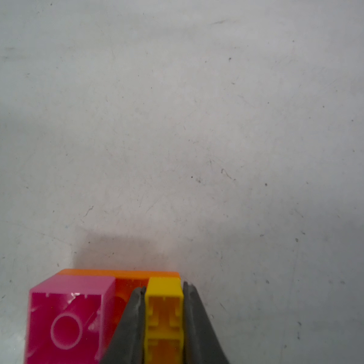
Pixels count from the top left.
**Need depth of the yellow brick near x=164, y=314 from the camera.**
2.9 in.

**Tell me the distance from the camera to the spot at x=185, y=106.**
5.5 in.

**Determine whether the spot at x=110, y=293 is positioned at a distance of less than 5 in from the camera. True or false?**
True.

